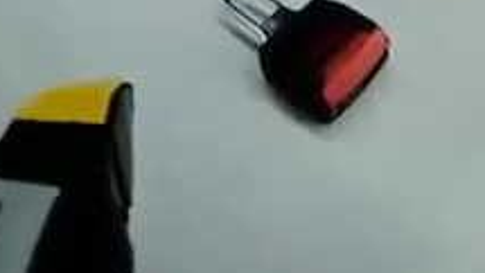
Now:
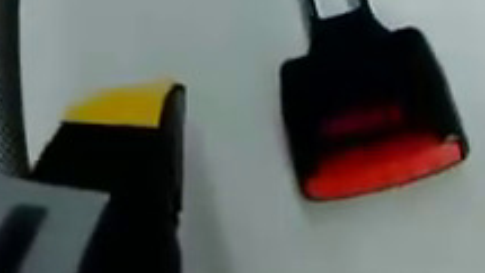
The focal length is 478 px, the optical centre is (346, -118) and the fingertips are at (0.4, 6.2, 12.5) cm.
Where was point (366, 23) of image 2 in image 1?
[287, 10]
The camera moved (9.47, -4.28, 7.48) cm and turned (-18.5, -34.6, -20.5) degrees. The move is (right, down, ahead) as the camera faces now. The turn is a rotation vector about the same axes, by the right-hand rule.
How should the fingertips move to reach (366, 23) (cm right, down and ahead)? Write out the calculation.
Same point in image 1: (287, 10)
Lens distortion: small
Corrected for the turn = (287, 10) rotated by (18.5, 34.6, 20.5) degrees = (571, -119)
Shift in x = 571 - 366 = 205 px
Pixels from centre = 571 - 346 = 225 px
Depth = (focal length * move right - pixels from centre * move ahead) / shift = (478 * 9.47 - 225 * 7.48) / 205 = (4526.66 - 1683) / 205 = 2843.66 / 205 = 13.9 cm
Right of the camera = (x - centre x) * depth / focal length = (366 - 346) * 13.9 / 478 = 0.6 cm
Down from the camera = (y - centre y) * depth / focal length = (23 - (-118)) * 13.9 / 478 = 4.1 cm
Offset = (right, down, depth) - fingertips = (0.6, 4.1, 13.9) - (0.4, 6.2, 12.5) = (0.2, -2.1, 1.4) cm
Would the fingertips close on that exact spot? no
